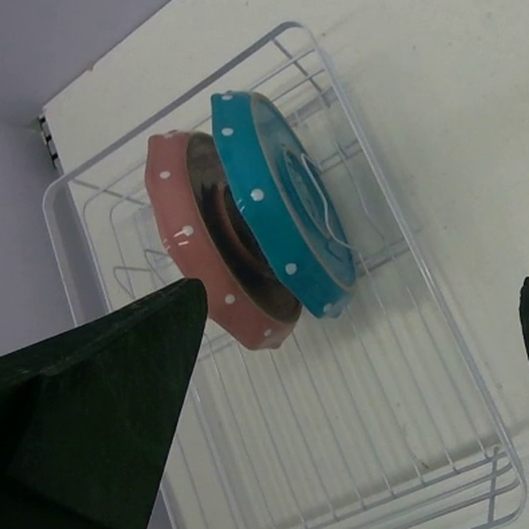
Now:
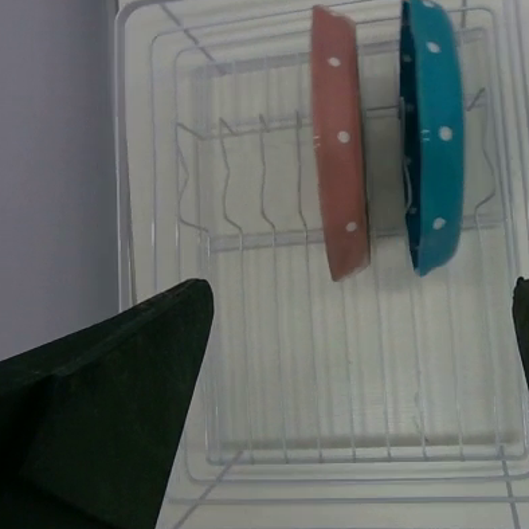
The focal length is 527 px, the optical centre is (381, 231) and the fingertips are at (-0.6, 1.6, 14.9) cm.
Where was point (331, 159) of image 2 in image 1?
[184, 252]
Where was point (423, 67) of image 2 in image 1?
[221, 151]
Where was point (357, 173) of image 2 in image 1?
[215, 255]
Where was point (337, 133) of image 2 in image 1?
[181, 230]
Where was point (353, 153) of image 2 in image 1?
[203, 240]
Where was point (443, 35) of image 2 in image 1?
[244, 117]
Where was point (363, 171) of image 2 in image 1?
[223, 250]
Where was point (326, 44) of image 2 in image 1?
[158, 163]
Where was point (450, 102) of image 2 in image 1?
[255, 169]
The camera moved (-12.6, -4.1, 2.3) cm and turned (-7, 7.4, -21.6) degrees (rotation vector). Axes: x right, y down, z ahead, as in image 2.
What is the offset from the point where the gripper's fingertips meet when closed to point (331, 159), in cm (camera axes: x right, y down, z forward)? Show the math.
Match in image 1: (184, 252)
Lens distortion: small
With the camera's turn undone = (184, 252) rotated by (7, -7.4, 21.6) degrees = (120, 95)
Disparity in x = 120 - 331 = -211 px
Pixels from centre = 120 - 381 = -261 px
Depth = (focal length × move right - pixels from centre × move ahead) / disparity = (527 × (-12.6) - (-261) × 2.3) / (-211) = (-6640.2 - (-600.3)) / (-211) = -6039.9 / (-211) = 28.6 cm
Right of the camera = (x - centre x) × depth / focal length = (331 - 381) × 28.6 / 527 = -2.7 cm
Down from the camera = (y - centre y) × depth / focal length = (159 - 231) × 28.6 / 527 = -3.9 cm
From the fingertips = (right, down, depth) - fingertips = (-2.7, -3.9, 28.6) - (-0.6, 1.6, 14.9) = (-2.1, -5.5, 13.7) cm
Would the fingertips close on that exact spot? no
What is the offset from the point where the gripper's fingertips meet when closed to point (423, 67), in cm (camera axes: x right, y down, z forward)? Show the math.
Match in image 1: (221, 151)
Lens distortion: small
With the camera's turn undone = (221, 151) rotated by (7, -7.4, 21.6) degrees = (195, 8)
Disparity in x = 195 - 423 = -228 px
Pixels from centre = 195 - 381 = -186 px
Depth = (focal length × move right - pixels from centre × move ahead) / disparity = (527 × (-12.6) - (-186) × 2.3) / (-228) = (-6640.2 - (-427.8)) / (-228) = -6212.4 / (-228) = 27.2 cm
Right of the camera = (x - centre x) × depth / focal length = (423 - 381) × 27.2 / 527 = 2.2 cm
Down from the camera = (y - centre y) × depth / focal length = (67 - 231) × 27.2 / 527 = -8.5 cm
From the fingertips = (right, down, depth) - fingertips = (2.2, -8.5, 27.2) - (-0.6, 1.6, 14.9) = (2.8, -10.1, 12.3) cm
Would the fingertips close on that exact spot? no
